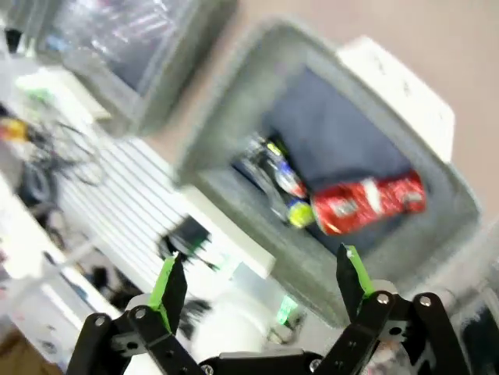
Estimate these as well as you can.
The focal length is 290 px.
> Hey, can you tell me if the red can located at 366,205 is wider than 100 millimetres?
No.
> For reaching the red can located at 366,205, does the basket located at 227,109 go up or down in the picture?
Down.
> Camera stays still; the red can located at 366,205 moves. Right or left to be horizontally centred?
Left.
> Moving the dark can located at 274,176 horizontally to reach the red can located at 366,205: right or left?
Right.
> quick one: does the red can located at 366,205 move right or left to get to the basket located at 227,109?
Left.
